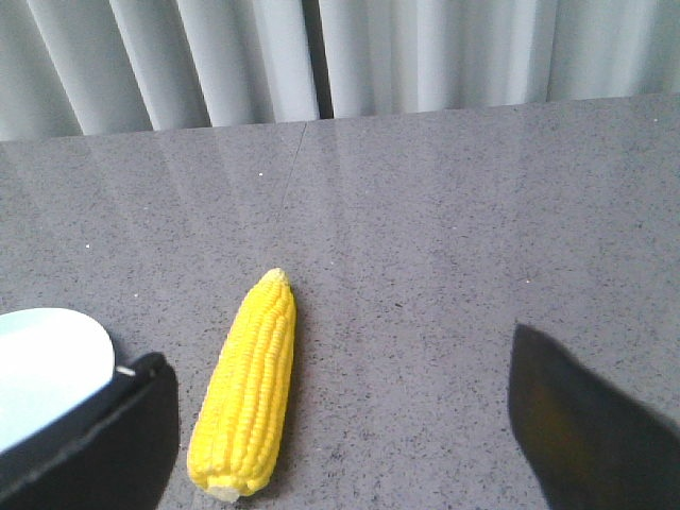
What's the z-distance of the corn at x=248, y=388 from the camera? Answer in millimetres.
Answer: 316 millimetres
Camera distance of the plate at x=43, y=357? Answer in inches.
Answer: 16.2 inches
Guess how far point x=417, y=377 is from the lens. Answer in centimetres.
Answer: 36.2 centimetres
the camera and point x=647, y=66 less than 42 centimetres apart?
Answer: no
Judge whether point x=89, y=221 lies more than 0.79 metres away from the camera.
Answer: no
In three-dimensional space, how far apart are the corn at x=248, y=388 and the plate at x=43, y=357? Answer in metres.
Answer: 0.201 metres
